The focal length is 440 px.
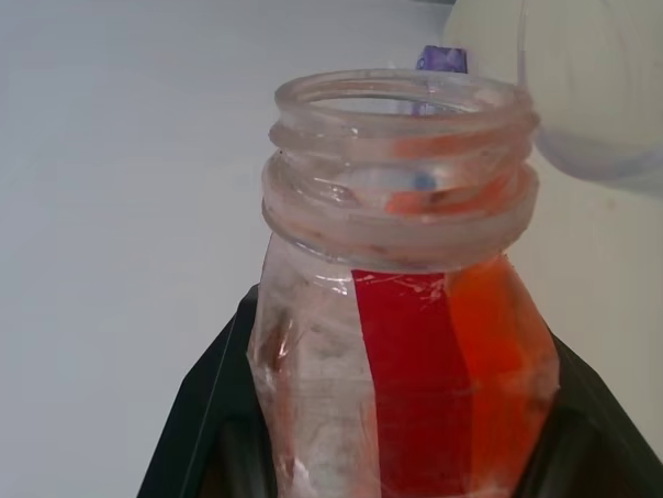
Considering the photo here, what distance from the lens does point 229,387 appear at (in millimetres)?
66

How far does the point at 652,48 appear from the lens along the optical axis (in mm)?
266

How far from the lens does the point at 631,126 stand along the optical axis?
0.918ft

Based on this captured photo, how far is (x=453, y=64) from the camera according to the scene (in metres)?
0.56

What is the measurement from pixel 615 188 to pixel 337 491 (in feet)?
1.01

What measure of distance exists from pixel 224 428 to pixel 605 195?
1.066ft

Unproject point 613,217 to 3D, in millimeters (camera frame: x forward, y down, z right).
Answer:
(292, -22, 194)

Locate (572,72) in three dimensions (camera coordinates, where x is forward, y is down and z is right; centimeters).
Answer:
(34.9, -14.6, 19.9)

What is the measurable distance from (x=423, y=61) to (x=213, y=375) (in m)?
0.58

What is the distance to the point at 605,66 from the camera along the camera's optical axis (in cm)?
31.0

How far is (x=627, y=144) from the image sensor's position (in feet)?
0.93

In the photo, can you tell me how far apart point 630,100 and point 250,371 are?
325mm

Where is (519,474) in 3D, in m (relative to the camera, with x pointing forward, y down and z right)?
(0.066, 0.035, 0.029)

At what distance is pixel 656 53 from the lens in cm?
26.2

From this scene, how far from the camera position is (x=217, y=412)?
0.06m

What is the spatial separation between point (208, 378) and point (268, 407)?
1.1 centimetres

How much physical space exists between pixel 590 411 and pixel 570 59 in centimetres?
37.7

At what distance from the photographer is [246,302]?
0.08m
